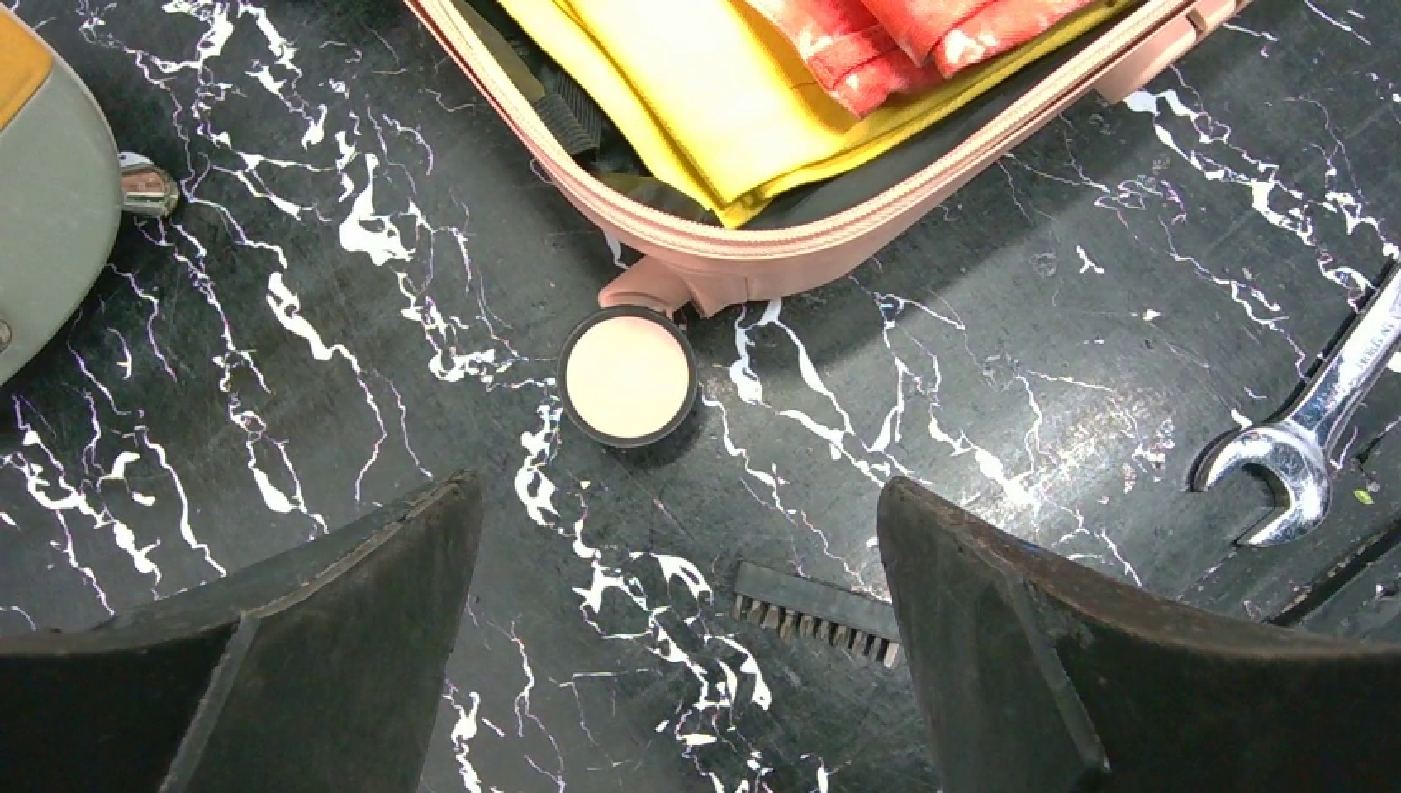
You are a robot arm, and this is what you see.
(1) The camera defines the axes x right, y down, z forward. What's the position of the round wheel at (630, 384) relative to it in cm?
Solution: (-2.1, -0.7, 27.0)
